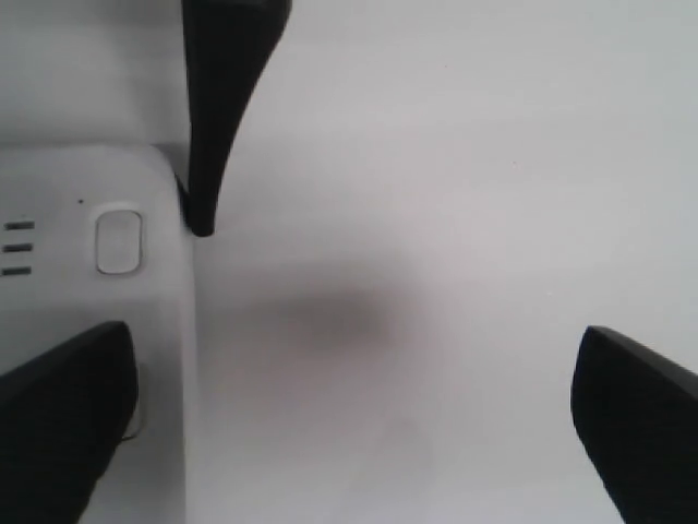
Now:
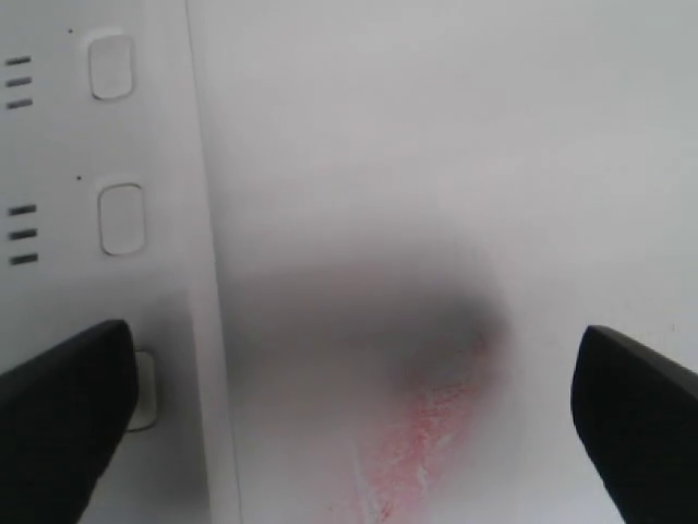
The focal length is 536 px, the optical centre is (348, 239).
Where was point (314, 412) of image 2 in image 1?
out of view
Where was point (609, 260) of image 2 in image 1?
out of view
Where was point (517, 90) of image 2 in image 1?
[507, 402]
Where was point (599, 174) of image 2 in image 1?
[582, 497]
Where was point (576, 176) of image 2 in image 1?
[562, 499]
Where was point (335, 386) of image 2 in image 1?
out of view
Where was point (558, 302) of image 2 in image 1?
out of view
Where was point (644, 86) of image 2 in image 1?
hidden
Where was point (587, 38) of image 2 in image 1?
[566, 354]
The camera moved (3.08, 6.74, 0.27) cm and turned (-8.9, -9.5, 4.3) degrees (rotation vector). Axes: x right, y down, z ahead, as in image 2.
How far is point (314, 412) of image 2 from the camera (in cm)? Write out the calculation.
Match in image 1: out of view, so can't triangulate
Depth ≈ 15.3 cm
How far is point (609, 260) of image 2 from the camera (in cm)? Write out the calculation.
Match in image 1: out of view, so can't triangulate
Depth ≈ 15.7 cm
